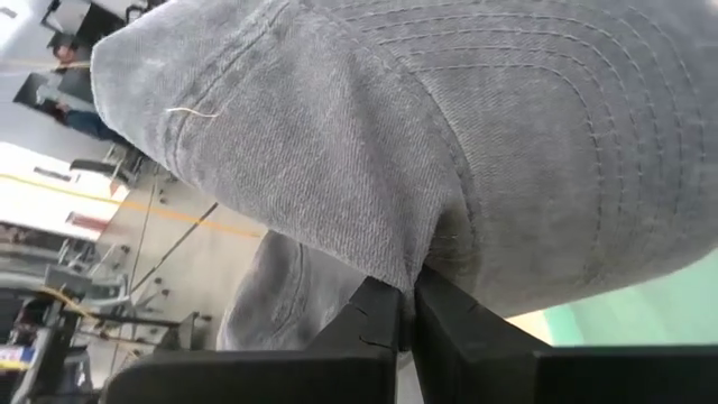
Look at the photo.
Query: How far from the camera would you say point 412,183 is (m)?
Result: 0.1
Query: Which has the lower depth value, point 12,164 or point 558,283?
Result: point 558,283
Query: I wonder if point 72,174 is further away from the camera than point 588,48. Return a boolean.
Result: true
